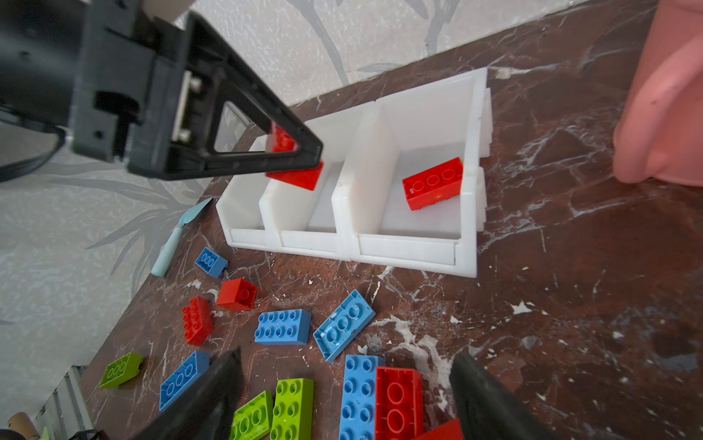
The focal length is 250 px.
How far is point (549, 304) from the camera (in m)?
0.187
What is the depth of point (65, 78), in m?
0.104
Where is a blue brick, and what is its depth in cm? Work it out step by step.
Pixel: (352, 315)
Edge pixels: (320, 349), (366, 301)
Size in the image = √((366 − 320)² + (349 − 301)²) = 66 px
Physical size ≈ 6.5 cm
Depth = focal length × physical size / size in the image = 250 × 6.5 / 66 = 24.6 cm
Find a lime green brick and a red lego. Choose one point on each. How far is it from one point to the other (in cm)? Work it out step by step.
Lime green brick: pixel (286, 408), depth ≈ 22.5 cm
Red lego: pixel (433, 185), depth ≈ 26.5 cm
Offset across the image ≈ 24.4 cm
Depth offset = 26.5 − 22.5 = 4.0 cm
Total distance = √(offset across the image² + depth offset²) = √(24.4² + 4.0²) = 24.7 cm
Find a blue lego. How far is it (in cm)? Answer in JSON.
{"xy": [196, 364], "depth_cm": 31.3}
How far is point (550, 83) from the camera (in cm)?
28.6
